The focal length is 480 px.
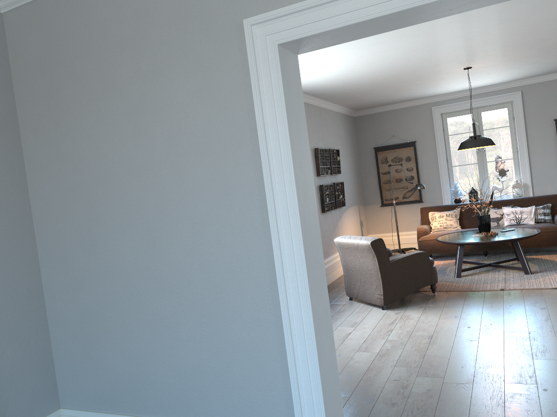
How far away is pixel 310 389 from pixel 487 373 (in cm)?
185

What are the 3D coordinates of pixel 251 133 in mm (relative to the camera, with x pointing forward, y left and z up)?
(2141, 120, 318)

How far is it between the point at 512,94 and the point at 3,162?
25.7 feet

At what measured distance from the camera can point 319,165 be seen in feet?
23.1

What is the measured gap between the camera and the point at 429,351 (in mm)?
3892

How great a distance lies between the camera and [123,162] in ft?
8.07

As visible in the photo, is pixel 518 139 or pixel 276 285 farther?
pixel 518 139

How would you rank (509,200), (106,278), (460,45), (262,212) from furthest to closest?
(509,200) → (460,45) → (106,278) → (262,212)

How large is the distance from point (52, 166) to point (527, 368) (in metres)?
3.34

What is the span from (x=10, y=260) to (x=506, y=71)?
6937 millimetres

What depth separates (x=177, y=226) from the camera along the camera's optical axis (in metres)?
2.36

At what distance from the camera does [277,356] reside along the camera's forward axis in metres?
2.18

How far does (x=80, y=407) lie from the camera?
275 cm

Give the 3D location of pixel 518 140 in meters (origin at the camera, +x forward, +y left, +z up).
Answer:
(8.11, -4.03, 1.09)

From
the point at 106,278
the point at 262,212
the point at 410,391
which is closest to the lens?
the point at 262,212

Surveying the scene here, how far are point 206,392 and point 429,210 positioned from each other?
21.7 ft

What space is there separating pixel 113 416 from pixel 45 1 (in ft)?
7.47

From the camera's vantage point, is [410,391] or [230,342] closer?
[230,342]

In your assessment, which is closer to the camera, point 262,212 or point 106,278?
point 262,212

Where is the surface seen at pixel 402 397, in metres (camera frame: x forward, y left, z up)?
(3.16, -0.81, -1.26)

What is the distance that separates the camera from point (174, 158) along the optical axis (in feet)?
7.64

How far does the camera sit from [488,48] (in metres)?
5.48

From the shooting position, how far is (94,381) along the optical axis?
8.80 ft
